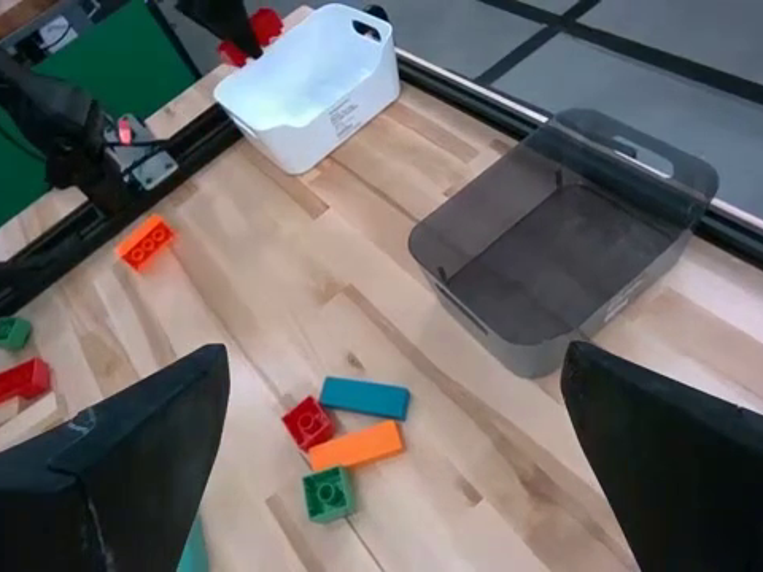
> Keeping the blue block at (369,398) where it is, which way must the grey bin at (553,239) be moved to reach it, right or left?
Left
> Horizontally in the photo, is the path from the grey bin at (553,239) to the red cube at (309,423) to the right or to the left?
Left
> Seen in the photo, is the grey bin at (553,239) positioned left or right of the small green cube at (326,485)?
Right
